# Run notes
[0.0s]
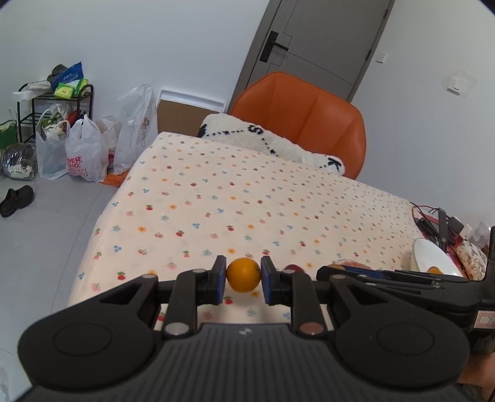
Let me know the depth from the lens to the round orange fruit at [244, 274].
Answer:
The depth is 139 millimetres.
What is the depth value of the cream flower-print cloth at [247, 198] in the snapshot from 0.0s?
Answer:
Its depth is about 301 millimetres.
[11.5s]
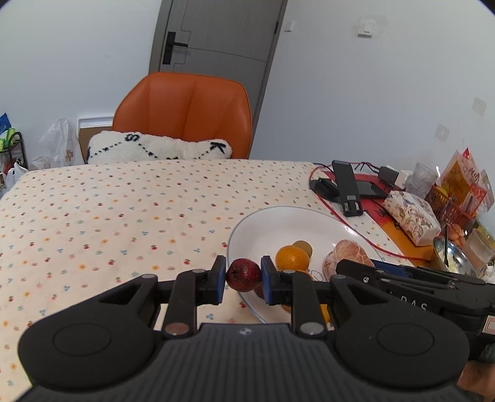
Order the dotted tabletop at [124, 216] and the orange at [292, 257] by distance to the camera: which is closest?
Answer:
The orange, it seems.
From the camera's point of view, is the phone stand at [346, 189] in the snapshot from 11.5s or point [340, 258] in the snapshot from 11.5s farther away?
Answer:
The phone stand at [346, 189] in the snapshot from 11.5s, by depth.
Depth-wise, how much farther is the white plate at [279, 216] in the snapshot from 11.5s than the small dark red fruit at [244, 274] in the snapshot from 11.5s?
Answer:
by 167 millimetres
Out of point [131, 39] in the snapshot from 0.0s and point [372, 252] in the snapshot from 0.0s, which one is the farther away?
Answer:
My answer is point [131, 39] in the snapshot from 0.0s.
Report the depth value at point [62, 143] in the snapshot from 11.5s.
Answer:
The depth is 1048 millimetres.
